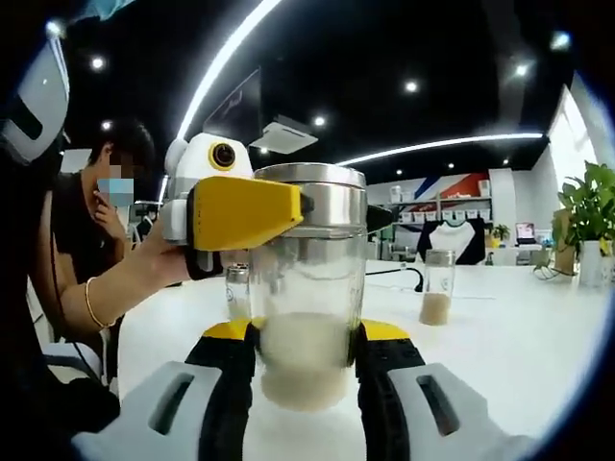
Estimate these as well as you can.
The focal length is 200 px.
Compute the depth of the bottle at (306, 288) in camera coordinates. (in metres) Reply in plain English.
The distance between the camera and the bottle at (306, 288) comes out to 0.08 m.

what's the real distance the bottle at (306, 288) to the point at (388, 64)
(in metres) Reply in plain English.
The bottle at (306, 288) and the point at (388, 64) sit about 2.82 m from each other.

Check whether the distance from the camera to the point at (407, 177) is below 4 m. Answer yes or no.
No

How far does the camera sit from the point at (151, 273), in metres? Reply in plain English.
Looking through the camera, the point at (151, 273) is about 0.14 m away.

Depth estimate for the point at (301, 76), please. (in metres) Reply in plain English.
In this image, the depth of the point at (301, 76) is roughly 2.10 m.

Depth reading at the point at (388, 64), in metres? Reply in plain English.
The distance between the camera and the point at (388, 64) comes out to 1.71 m.

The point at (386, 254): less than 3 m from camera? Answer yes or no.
No

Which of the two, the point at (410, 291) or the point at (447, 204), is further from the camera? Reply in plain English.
Given the point at (410, 291) and the point at (447, 204), the farther one from the lens is the point at (447, 204).

